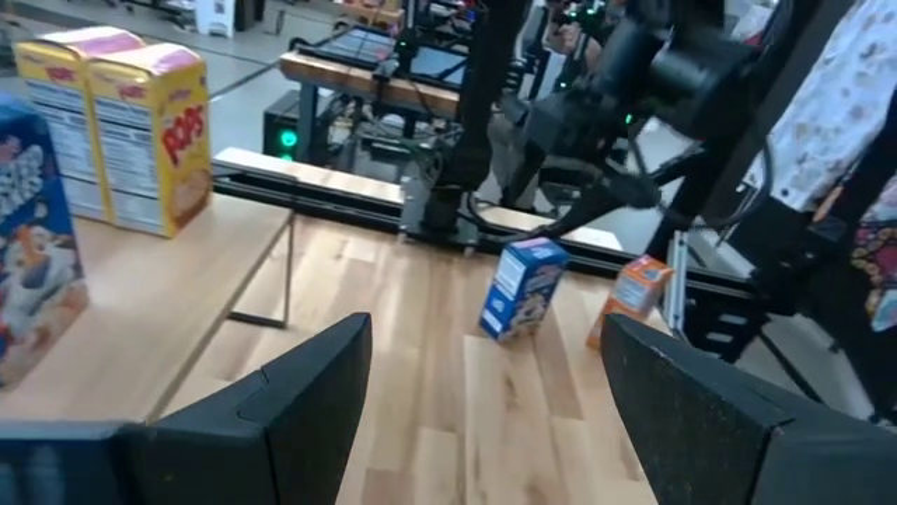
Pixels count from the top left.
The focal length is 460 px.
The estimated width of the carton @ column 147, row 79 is 7.4 centimeters.
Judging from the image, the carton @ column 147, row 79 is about 13.2 centimeters long.
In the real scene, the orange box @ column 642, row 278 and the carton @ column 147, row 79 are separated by 50.4 centimeters, point to point.
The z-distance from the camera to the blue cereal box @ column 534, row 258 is 51.0 centimeters.
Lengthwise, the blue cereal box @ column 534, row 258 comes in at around 13.4 centimeters.
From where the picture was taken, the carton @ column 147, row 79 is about 28.7 centimeters away.
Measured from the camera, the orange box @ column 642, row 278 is 53.1 centimeters away.
